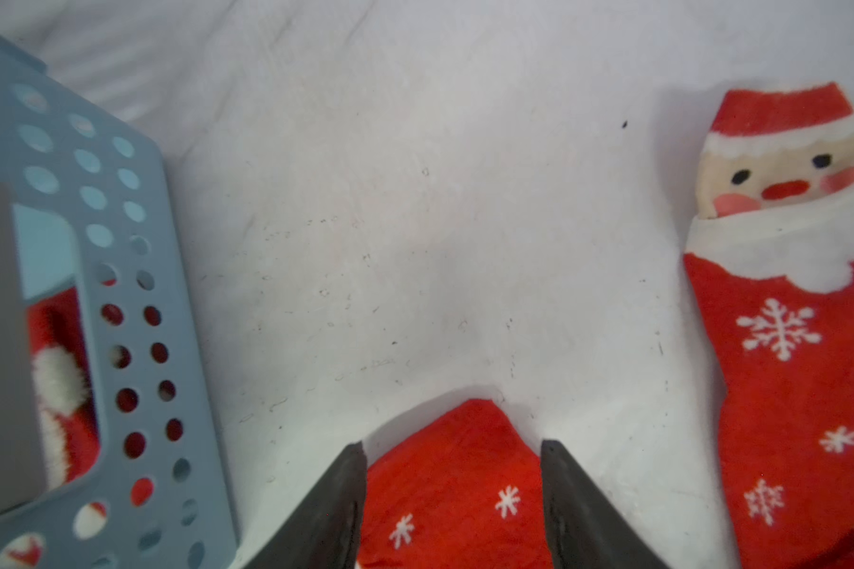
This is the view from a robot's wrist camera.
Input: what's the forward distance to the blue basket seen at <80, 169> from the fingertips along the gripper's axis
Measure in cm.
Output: 5.9
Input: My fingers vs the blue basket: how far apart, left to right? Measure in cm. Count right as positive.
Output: -13.8
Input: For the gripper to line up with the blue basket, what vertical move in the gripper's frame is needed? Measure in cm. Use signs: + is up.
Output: 6.9
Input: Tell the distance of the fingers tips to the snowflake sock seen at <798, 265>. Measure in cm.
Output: 16.1
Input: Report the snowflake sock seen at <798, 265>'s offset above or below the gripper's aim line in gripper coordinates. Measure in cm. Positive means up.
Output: 3.3
